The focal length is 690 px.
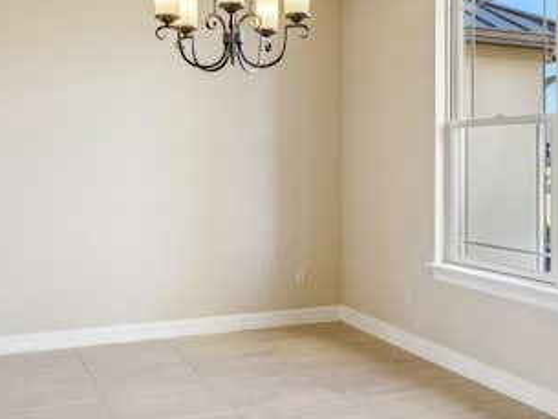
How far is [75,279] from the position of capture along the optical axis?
464 centimetres

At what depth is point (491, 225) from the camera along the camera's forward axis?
418cm

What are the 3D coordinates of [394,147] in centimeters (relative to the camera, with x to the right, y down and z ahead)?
(79, -43, 478)

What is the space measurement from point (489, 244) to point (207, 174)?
6.57ft

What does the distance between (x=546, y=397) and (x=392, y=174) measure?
179cm

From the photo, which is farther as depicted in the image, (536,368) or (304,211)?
(304,211)

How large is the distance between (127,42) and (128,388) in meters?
2.28

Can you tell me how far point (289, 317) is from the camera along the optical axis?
17.5 ft

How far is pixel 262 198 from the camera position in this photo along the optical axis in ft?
17.1

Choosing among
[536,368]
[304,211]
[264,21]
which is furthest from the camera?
[304,211]

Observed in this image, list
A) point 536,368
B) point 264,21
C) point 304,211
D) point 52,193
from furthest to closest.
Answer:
point 304,211 > point 52,193 > point 536,368 > point 264,21

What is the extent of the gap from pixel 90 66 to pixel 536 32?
2.80m

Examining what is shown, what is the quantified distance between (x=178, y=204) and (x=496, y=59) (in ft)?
7.66

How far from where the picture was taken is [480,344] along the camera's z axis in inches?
159

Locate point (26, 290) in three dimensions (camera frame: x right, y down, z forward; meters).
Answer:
(-1.65, 0.52, 4.52)

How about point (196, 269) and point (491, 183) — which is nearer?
point (491, 183)

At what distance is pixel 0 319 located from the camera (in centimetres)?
447

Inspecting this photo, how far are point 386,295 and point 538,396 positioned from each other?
146cm

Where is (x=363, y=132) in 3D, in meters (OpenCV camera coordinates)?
(0.62, -0.58, 5.15)

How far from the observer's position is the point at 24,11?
4379mm

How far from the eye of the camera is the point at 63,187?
180 inches

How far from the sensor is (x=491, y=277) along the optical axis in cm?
396

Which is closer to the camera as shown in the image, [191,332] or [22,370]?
[22,370]
